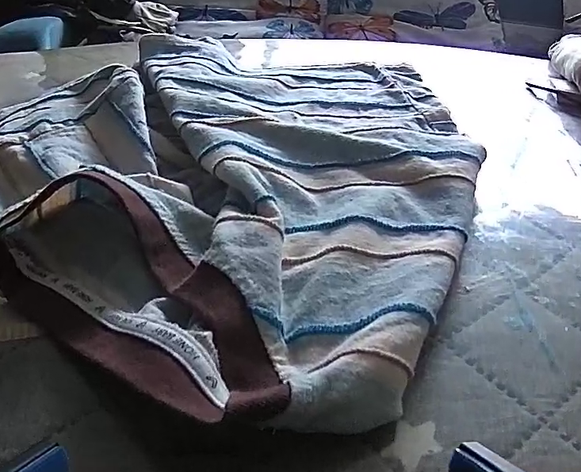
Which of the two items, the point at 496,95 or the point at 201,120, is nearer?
the point at 201,120

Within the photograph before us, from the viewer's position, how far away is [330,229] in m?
0.263

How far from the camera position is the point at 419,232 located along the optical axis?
264 millimetres

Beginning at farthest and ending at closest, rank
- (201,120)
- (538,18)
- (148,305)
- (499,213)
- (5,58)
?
(538,18) → (5,58) → (201,120) → (499,213) → (148,305)

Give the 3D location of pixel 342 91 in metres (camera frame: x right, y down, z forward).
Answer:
(0.042, -0.116, 0.466)

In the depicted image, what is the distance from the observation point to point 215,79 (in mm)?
425

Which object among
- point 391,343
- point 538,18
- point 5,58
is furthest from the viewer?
point 538,18

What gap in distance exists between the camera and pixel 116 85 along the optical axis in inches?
15.56

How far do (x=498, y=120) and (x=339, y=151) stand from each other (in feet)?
0.577

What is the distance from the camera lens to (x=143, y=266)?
24.3 cm

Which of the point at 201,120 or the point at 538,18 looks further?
the point at 538,18

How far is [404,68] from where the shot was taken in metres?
0.520

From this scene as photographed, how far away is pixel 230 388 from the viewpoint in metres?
0.184

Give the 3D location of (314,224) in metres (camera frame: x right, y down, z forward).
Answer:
(0.011, -0.005, 0.269)

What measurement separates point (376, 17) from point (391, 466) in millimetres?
1878

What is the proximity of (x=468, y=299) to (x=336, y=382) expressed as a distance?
0.098 metres

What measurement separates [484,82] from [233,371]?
1.414 feet

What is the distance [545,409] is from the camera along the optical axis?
193mm

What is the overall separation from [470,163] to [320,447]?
0.191 meters

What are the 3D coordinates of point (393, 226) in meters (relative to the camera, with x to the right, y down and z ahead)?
(0.047, -0.005, 0.265)

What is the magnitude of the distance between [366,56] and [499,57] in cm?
16.1

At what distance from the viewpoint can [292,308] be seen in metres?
0.223

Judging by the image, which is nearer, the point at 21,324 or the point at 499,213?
the point at 21,324
